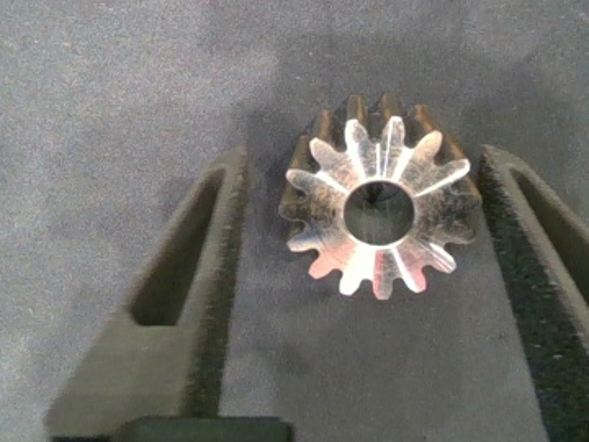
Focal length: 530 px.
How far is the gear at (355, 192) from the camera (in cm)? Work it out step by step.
Physical span: about 3.8 cm
Endpoints: (288, 182), (472, 211)
Apparent span = sqrt((472 - 288)^2 + (211 - 182)^2) = 186 px
Depth = focal length * physical span / apparent span = 530 * 3.8 / 186 = 10.8 cm
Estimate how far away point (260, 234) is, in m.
0.14
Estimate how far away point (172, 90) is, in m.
0.13
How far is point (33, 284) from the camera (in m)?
0.15
